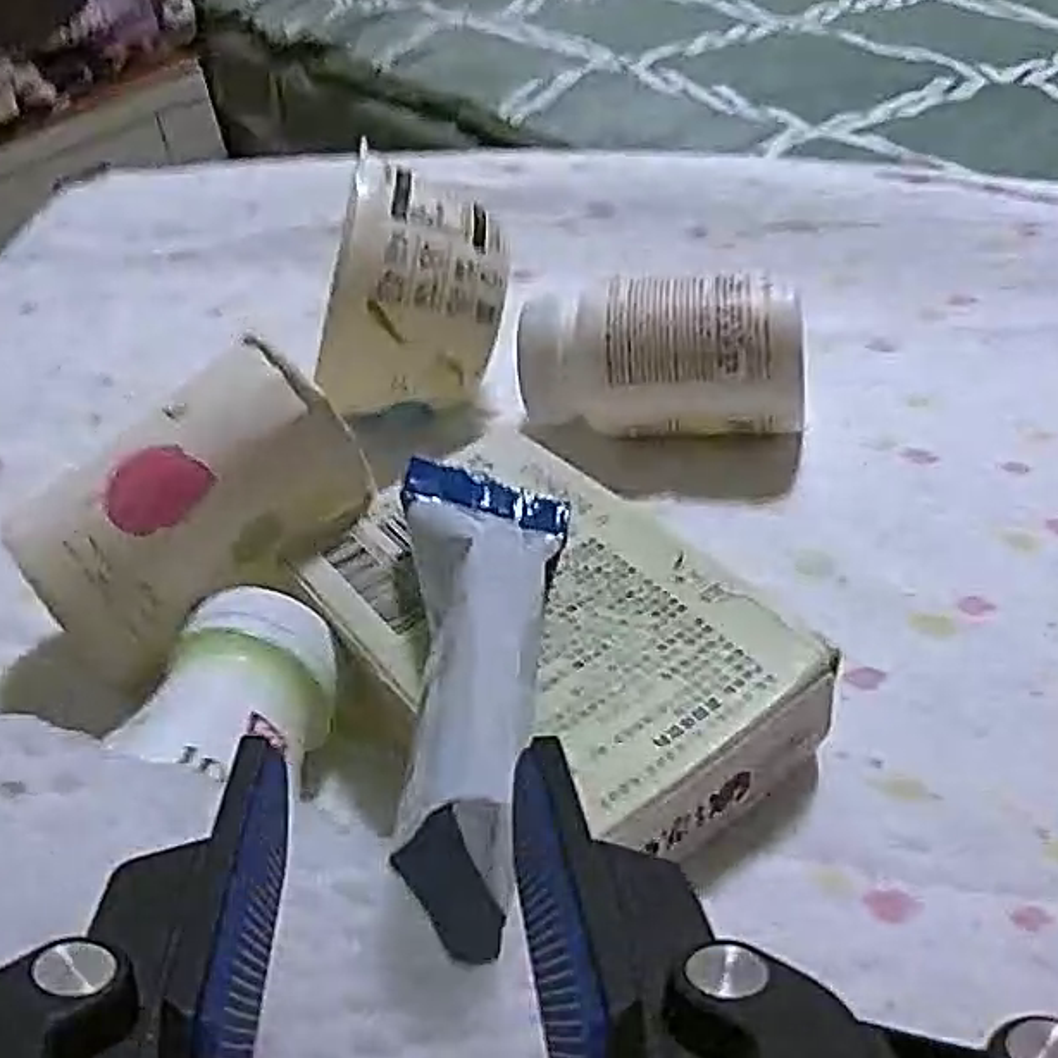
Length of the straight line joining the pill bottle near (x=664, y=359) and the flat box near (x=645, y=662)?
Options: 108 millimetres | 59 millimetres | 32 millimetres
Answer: 108 millimetres
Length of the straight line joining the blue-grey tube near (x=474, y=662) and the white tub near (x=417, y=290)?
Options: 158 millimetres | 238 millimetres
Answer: 158 millimetres
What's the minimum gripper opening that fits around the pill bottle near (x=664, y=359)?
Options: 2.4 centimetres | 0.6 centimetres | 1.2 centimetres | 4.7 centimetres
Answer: 4.7 centimetres
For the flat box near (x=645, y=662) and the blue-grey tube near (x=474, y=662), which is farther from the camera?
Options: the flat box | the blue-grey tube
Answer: the flat box
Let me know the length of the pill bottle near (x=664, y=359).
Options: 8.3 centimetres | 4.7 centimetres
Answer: 8.3 centimetres
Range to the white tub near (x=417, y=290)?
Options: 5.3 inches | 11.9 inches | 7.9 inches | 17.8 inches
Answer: 11.9 inches
